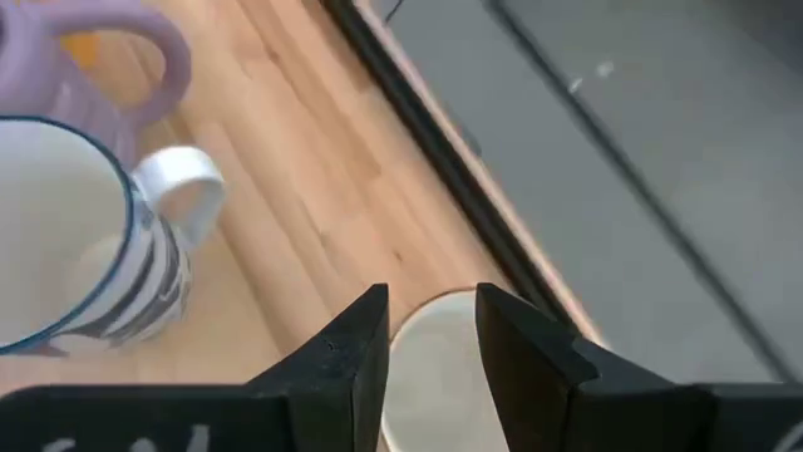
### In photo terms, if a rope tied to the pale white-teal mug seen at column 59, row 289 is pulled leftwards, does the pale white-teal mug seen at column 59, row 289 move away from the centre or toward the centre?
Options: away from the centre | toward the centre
away from the centre

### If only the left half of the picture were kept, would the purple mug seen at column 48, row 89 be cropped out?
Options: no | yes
no

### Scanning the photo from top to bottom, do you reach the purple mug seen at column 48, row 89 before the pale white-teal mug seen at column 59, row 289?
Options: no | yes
yes

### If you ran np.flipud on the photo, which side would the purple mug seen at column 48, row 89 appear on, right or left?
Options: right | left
left

